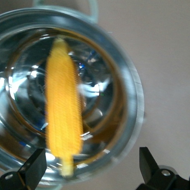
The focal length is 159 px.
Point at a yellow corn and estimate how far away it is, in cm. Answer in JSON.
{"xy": [63, 112], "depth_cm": 23.3}
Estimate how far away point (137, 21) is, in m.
0.306
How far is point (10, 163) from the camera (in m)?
0.234
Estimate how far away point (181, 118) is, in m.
0.364
